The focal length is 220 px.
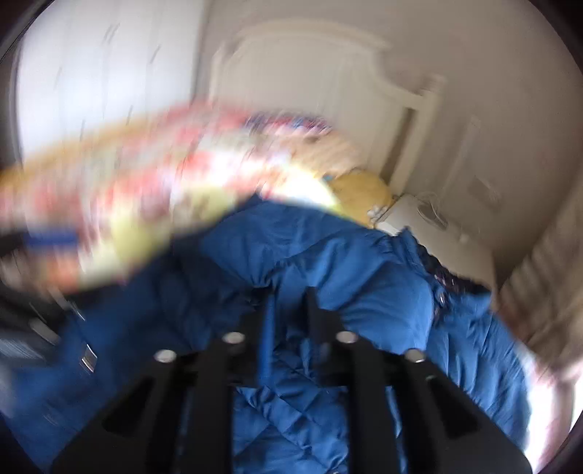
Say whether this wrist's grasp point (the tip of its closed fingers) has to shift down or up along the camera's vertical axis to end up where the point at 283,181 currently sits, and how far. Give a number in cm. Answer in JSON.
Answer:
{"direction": "up", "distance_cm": 13.8}

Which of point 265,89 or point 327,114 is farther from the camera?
point 265,89

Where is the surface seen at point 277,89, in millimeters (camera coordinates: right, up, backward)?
(-79, 889, -1117)

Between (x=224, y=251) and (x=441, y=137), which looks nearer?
(x=224, y=251)

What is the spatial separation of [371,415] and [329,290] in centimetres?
13.4

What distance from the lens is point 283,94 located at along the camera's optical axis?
1112 mm

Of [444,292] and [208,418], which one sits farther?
[444,292]

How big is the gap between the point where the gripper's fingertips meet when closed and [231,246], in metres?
0.082

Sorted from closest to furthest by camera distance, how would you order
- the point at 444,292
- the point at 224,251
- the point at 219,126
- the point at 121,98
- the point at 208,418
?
the point at 208,418, the point at 224,251, the point at 444,292, the point at 219,126, the point at 121,98

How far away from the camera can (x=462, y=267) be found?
1.968ft

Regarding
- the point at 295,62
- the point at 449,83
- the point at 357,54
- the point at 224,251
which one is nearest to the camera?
the point at 224,251

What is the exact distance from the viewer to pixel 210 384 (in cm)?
5.4

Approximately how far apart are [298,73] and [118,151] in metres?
1.096

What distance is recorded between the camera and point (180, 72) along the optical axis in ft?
4.520

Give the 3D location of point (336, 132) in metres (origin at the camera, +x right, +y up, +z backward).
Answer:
(0.226, 0.531, -1.005)

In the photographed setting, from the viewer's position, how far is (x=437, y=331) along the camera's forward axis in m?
0.194

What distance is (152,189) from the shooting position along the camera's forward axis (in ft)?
0.839

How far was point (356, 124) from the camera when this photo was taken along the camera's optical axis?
3.072ft

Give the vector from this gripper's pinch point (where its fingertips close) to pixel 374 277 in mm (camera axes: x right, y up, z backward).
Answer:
(73, 3, -61)

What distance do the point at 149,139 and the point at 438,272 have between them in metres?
0.521

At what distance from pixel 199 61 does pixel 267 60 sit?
0.896 metres

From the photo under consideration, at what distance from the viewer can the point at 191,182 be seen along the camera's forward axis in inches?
11.56

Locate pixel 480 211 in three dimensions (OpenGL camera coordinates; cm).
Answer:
(83.1, 12.8, -72.7)

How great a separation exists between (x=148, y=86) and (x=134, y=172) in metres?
1.841

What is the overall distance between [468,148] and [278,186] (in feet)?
2.842

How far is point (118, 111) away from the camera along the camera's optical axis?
48.13 inches

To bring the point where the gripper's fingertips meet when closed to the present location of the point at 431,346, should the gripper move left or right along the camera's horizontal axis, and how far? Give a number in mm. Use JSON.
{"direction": "right", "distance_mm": 142}
